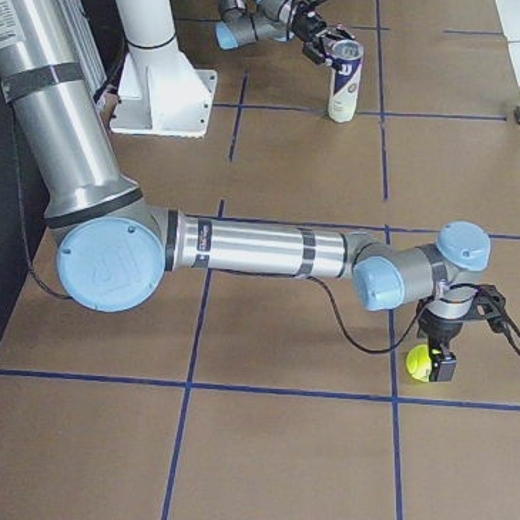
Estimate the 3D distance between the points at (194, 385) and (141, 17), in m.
0.83
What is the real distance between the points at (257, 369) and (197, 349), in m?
0.13
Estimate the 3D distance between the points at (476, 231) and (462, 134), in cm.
74.0
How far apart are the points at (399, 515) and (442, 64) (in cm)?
124.2
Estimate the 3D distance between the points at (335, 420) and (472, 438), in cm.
25.1
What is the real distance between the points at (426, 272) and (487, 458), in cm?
43.3
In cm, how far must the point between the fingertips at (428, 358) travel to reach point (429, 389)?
7.8
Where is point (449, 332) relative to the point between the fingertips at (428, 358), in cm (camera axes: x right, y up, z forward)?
0.3, 7.0, -12.1
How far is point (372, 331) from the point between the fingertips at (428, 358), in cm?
14.0
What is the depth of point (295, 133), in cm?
142.0
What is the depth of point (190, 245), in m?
0.77
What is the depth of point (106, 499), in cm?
90.9
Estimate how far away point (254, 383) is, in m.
1.02
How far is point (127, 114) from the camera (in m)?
1.43
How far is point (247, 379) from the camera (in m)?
1.03
